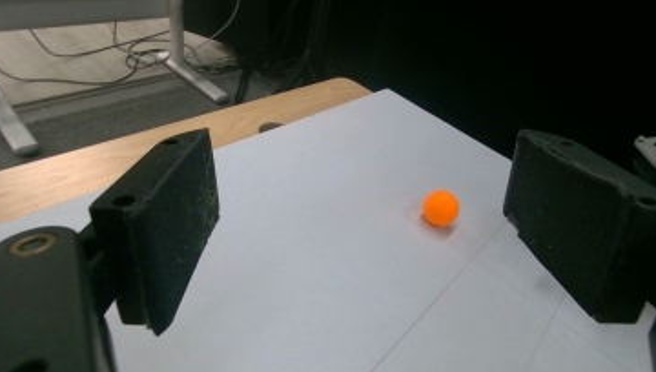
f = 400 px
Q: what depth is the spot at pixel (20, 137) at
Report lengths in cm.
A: around 135.3 cm
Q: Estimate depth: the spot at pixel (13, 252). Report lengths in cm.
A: around 6.5 cm
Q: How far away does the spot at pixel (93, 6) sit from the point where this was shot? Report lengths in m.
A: around 1.596 m
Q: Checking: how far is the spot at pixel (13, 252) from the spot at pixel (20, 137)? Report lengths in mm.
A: around 1632 mm
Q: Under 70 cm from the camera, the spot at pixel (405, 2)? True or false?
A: false
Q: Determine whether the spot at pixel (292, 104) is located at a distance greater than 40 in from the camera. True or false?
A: false
